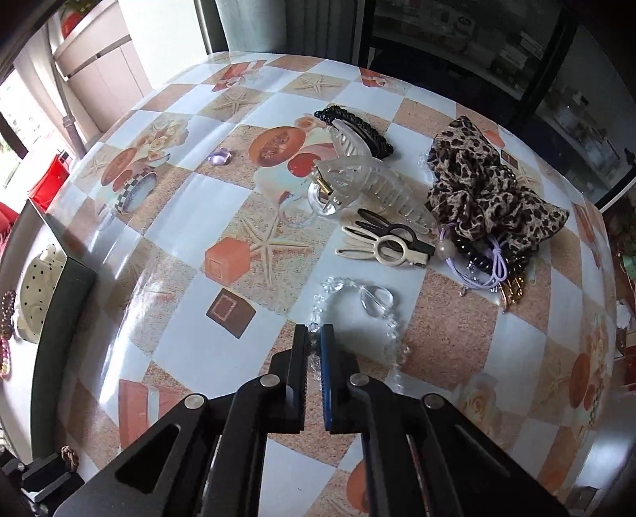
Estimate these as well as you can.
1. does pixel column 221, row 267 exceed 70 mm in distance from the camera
yes
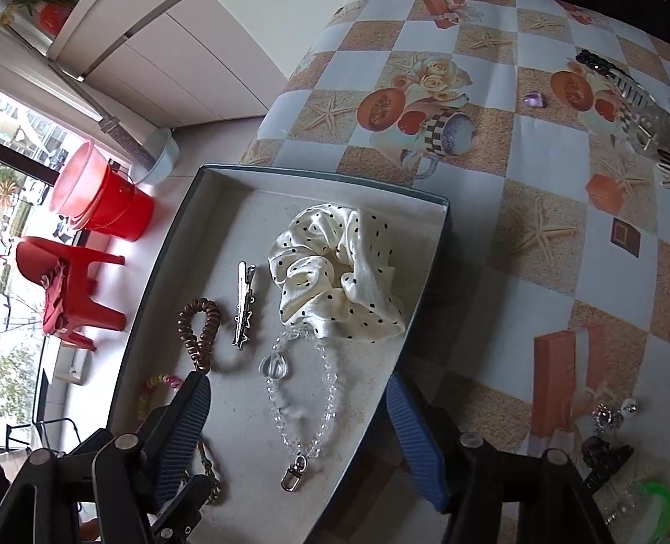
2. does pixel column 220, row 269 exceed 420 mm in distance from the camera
no
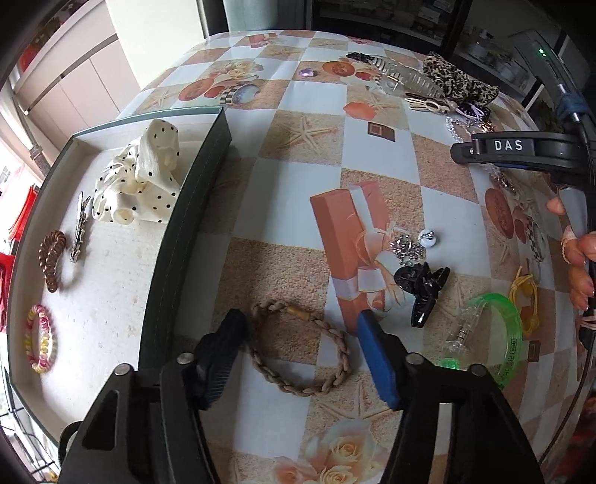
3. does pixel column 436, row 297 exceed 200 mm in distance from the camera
no
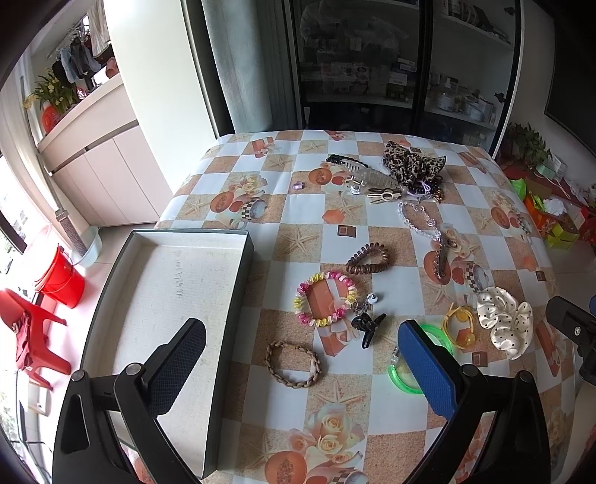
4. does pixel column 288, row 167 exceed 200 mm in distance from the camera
yes
